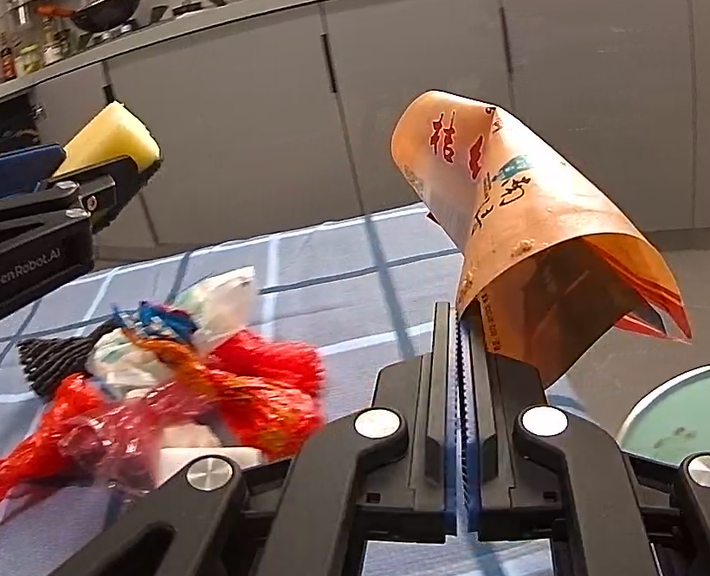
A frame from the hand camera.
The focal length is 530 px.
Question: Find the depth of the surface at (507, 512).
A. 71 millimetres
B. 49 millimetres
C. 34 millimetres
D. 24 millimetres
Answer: A.

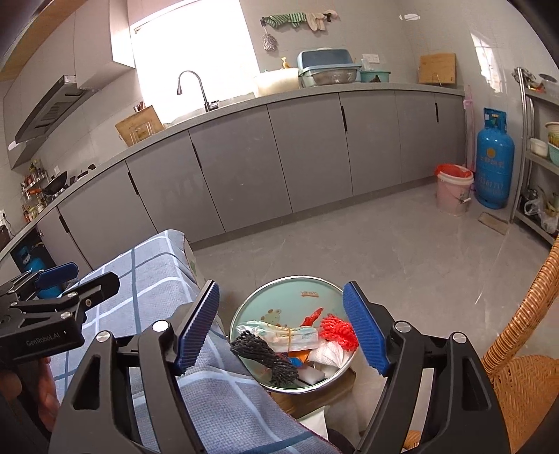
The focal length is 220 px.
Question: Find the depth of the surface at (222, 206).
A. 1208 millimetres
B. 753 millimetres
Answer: A.

